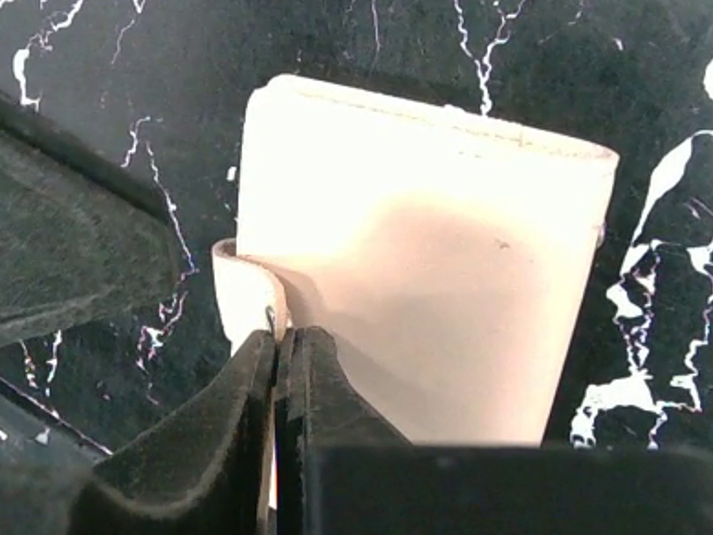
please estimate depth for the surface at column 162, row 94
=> 7.1 inches
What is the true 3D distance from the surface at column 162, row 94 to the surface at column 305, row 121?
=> 2.1 inches
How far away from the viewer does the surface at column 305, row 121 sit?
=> 5.8 inches
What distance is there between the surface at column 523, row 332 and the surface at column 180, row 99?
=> 4.0 inches
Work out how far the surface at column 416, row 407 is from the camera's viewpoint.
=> 6.1 inches
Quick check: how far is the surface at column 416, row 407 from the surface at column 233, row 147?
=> 3.0 inches
